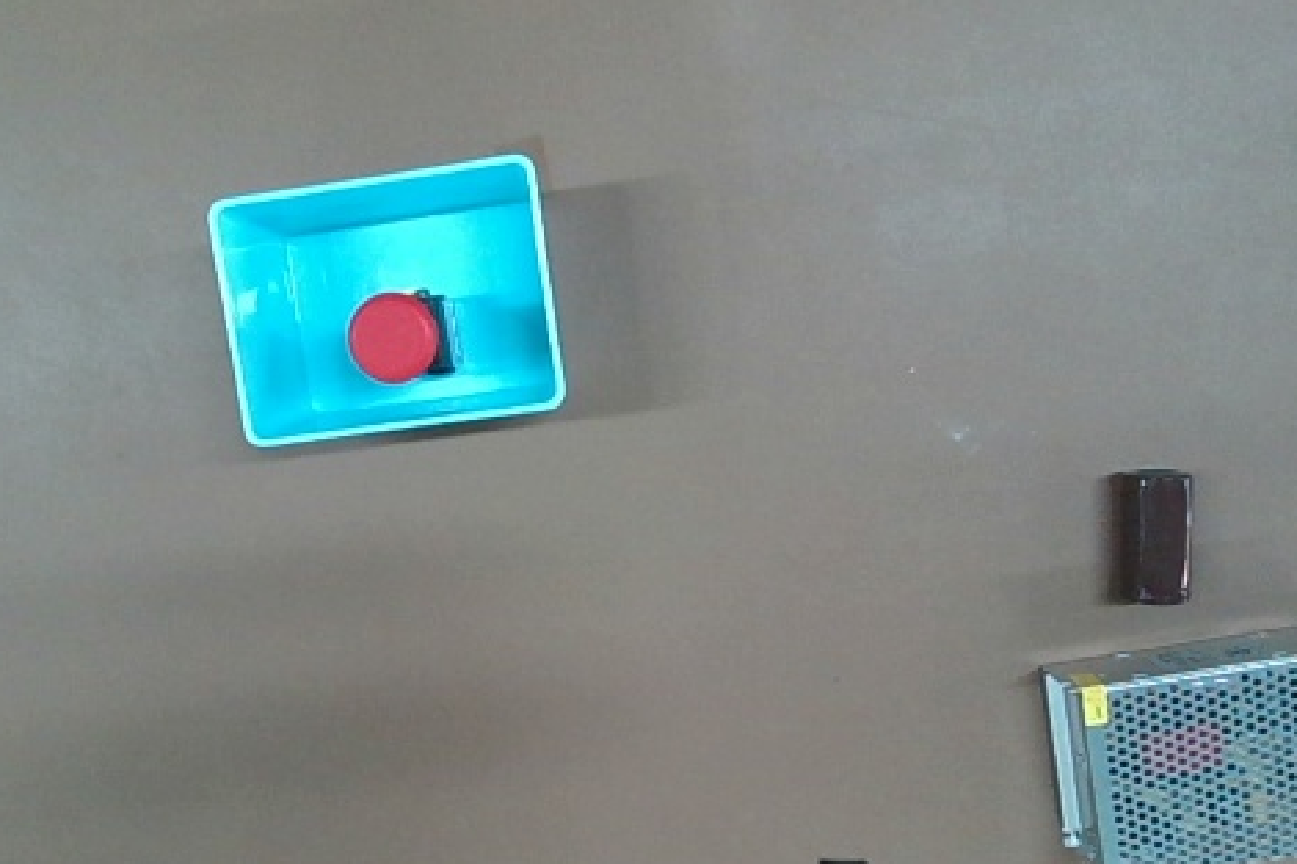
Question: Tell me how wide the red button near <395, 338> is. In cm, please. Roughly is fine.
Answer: 4 centimetres

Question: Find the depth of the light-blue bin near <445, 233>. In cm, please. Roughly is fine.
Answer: 53 centimetres

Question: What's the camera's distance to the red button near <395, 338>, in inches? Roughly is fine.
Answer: 18 inches

